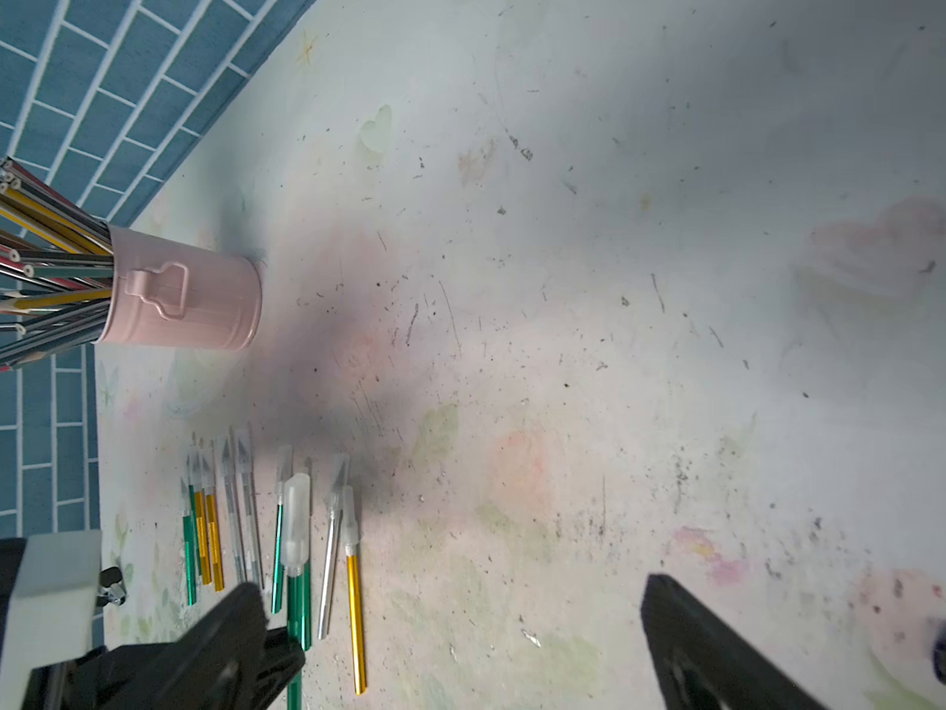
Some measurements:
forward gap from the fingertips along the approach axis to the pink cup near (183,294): 26.2 cm.
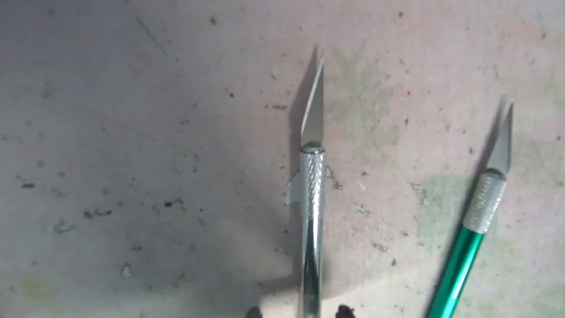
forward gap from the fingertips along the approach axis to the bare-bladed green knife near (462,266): 1.2 cm.
